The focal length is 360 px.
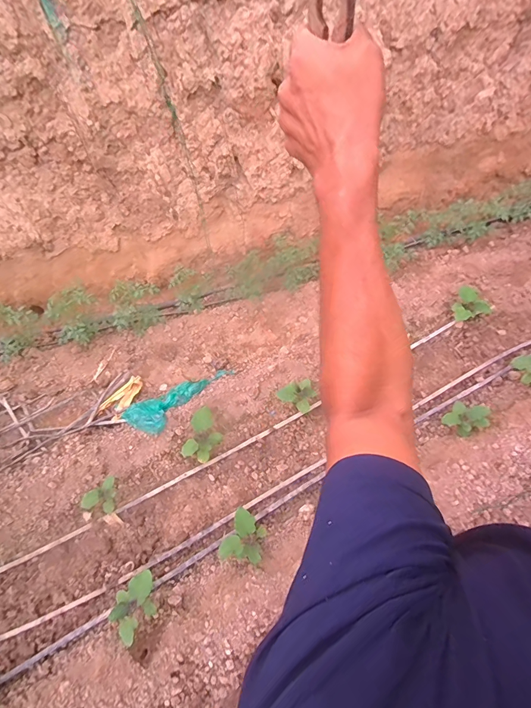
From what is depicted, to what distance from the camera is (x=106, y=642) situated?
1248mm

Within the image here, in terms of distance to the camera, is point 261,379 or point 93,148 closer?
point 261,379

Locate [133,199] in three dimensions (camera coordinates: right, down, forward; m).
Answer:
(-0.811, -0.930, 2.208)

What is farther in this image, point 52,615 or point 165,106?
point 165,106

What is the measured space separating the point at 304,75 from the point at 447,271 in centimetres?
251.9

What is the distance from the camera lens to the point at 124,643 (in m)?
1.188

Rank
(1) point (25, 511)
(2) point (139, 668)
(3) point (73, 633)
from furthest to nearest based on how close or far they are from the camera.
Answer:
1. (1) point (25, 511)
2. (3) point (73, 633)
3. (2) point (139, 668)

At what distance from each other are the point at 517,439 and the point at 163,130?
7.902ft

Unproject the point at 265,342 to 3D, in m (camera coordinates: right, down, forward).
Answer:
(-0.004, -0.066, 2.182)

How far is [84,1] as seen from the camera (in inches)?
73.95

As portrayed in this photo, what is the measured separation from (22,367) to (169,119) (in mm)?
1701

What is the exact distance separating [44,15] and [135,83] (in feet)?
1.528

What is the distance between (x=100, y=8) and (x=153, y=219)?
1.004m

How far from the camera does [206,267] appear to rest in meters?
2.426

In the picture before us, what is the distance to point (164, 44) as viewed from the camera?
6.540 ft

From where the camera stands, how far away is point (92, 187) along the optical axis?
85.62 inches

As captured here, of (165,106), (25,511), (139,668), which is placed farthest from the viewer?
(165,106)

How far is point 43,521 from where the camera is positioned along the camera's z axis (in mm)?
1579

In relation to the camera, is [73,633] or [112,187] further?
[112,187]

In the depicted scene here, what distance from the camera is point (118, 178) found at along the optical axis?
2174 millimetres

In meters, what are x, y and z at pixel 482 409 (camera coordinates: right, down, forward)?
(1.014, 0.268, 1.694)

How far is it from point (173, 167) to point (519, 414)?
88.80 inches

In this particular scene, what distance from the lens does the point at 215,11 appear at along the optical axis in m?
2.022
